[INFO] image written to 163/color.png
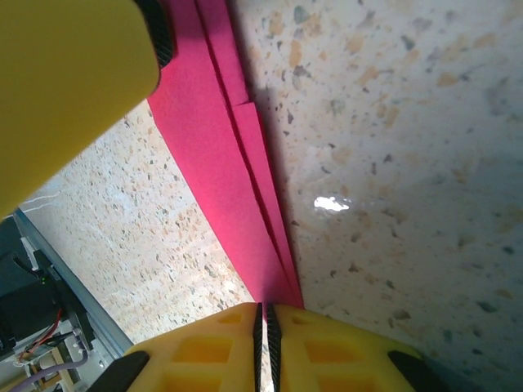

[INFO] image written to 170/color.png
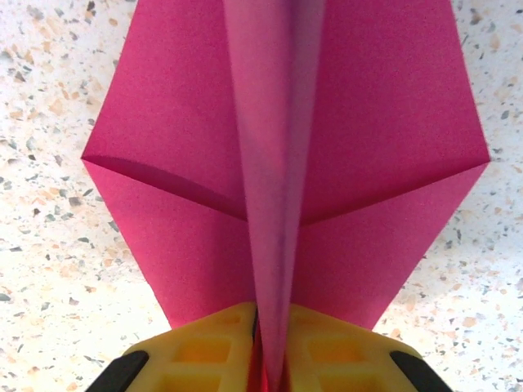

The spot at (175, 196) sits 8.5 centimetres from the camera.
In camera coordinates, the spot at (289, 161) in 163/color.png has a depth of 7.0 centimetres.
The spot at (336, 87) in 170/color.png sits 7.6 centimetres from the camera.
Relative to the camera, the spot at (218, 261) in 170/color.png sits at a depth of 9.1 centimetres.
